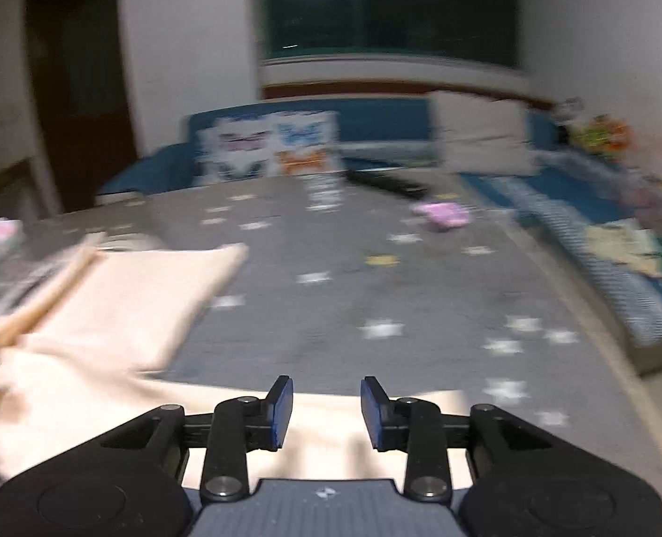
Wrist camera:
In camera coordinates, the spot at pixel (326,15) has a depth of 6.7 ft.
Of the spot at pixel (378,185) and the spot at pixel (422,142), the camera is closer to the spot at pixel (378,185).
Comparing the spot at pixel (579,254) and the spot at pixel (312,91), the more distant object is the spot at pixel (312,91).
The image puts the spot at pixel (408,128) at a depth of 5.7 ft.
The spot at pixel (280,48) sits 7.1 ft from the camera.
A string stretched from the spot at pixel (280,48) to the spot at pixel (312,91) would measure 2.0 ft.
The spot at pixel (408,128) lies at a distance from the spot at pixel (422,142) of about 0.4 ft.
